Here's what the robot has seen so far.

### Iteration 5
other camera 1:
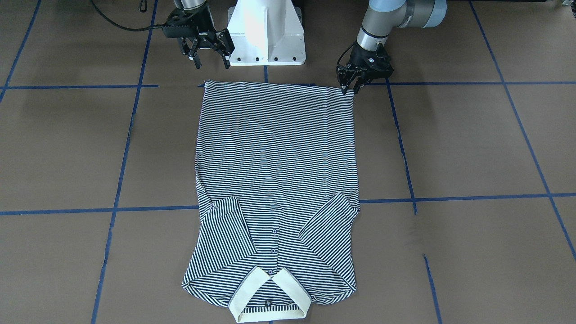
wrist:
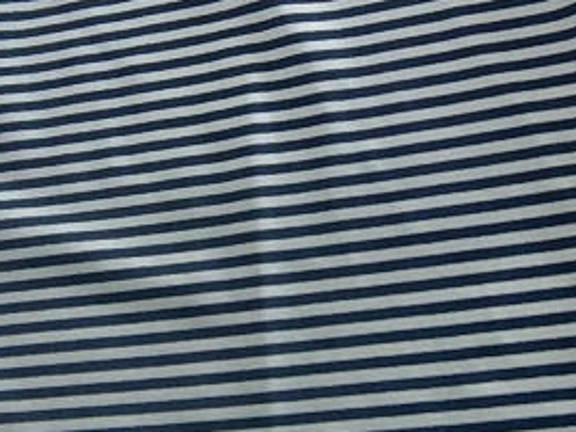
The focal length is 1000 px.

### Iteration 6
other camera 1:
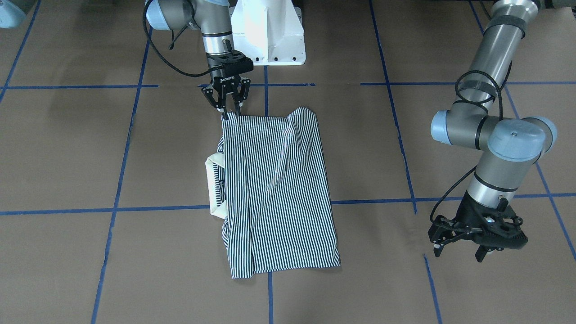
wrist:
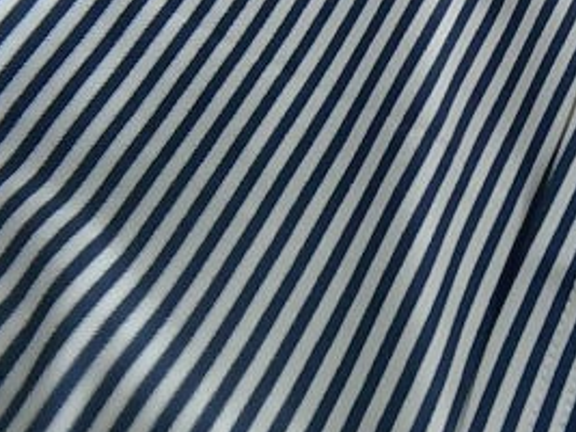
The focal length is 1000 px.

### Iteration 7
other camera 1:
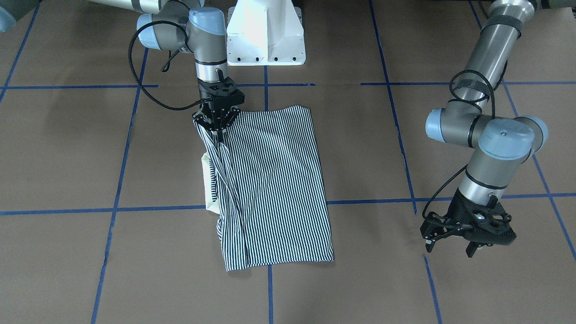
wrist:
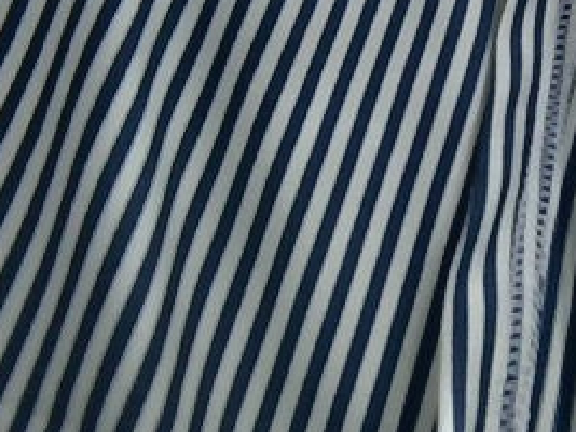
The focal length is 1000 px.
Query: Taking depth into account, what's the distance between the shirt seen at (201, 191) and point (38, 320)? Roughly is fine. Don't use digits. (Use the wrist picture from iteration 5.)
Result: Six centimetres.
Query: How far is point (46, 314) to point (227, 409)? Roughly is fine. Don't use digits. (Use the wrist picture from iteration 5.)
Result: Six centimetres.
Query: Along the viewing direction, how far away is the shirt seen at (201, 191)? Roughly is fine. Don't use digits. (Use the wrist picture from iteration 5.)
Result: Thirty centimetres.
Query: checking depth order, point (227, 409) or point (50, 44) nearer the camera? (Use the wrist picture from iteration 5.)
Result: Point (227, 409).
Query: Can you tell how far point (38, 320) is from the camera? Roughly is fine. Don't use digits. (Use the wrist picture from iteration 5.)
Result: Thirty-one centimetres.
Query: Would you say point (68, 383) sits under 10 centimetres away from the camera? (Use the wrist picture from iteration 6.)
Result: No.
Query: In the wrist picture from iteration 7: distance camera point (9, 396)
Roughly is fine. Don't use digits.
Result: Eighteen centimetres.
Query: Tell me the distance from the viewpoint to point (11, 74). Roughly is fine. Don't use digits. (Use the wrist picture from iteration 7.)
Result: Nineteen centimetres.
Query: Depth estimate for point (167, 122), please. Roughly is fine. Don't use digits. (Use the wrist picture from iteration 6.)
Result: Twenty-three centimetres.
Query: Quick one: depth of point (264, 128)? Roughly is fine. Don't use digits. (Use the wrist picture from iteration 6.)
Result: Twenty-three centimetres.
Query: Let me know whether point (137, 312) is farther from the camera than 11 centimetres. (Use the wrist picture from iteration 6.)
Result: Yes.
